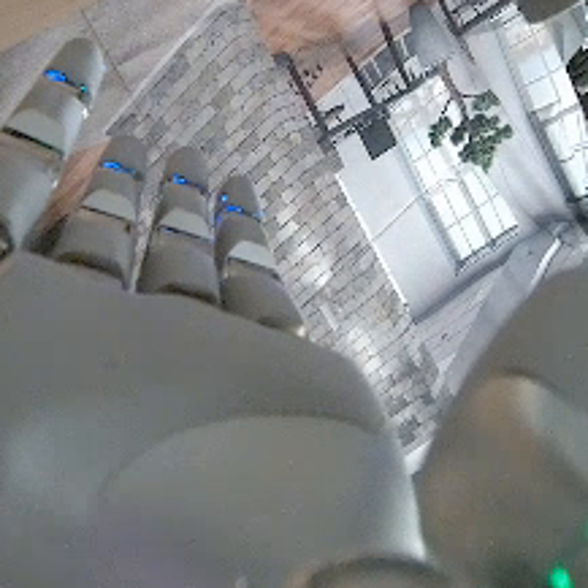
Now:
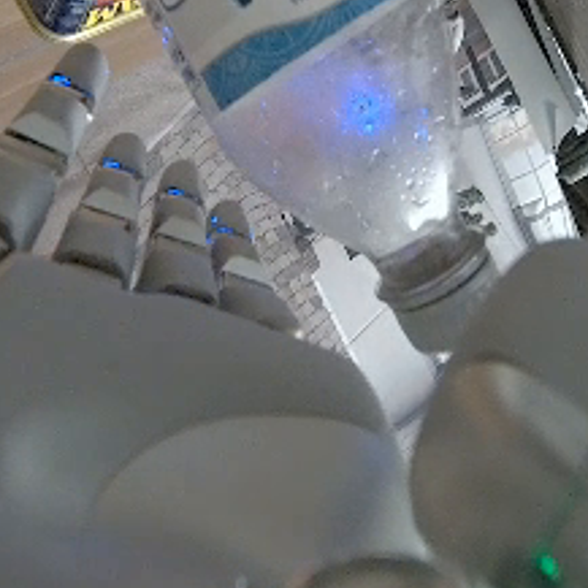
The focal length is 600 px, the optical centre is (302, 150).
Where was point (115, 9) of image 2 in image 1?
out of view
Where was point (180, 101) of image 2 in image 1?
[203, 3]
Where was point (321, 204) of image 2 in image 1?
out of view
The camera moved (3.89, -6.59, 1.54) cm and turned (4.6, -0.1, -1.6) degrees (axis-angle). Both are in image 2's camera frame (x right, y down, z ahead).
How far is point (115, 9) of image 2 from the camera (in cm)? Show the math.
In image 1: out of view, so can't triangulate
Depth by eye ≈ 34.1 cm
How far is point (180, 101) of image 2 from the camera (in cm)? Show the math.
In image 1: (203, 3)
Lens distortion: small, but non-square pixels can throw off triangulation
Depth by eye ≈ 86.3 cm
